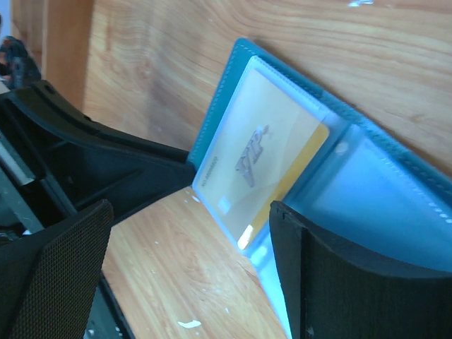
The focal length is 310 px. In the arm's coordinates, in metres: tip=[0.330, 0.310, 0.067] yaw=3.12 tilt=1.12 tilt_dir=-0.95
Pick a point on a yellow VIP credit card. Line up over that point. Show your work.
Yellow VIP credit card: at (270, 137)
Spot straight below the gripper: (237, 200)
Gap right in the picture ~ 0.024 m
Gap up in the picture ~ 0.035 m
Picture right, in the arm's axes = (cos(yaw), sin(yaw)) = (cos(3.12), sin(3.12)) = (-1.000, 0.022)
Picture up, in the arm's axes = (-sin(yaw), cos(yaw)) = (-0.022, -1.000)
Move = gap right * picture right + gap up * picture up = 0.024 * (-1.000, 0.022) + 0.035 * (-0.022, -1.000) = (-0.025, -0.034) m
Goal = tip + move = (0.330, 0.310) + (-0.025, -0.034) = (0.305, 0.276) m
Distance to move = sqrt((-0.025)**2 + (-0.034)**2) = 0.042 m
Lined up to begin with (within 0.02 m)? 0.042 >= 0.02, so no
